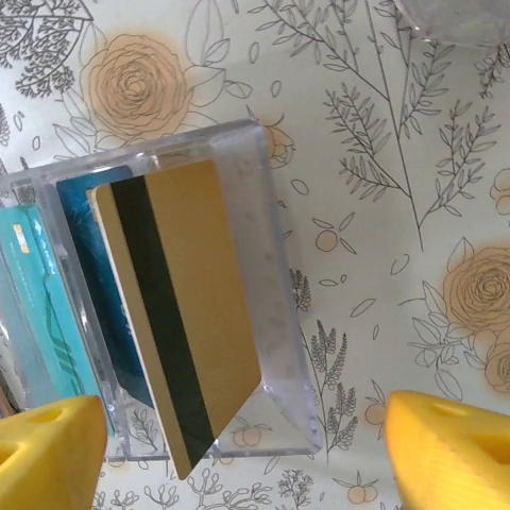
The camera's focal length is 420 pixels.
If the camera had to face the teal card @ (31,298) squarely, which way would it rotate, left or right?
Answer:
Left
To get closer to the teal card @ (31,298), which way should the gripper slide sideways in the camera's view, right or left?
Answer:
Left
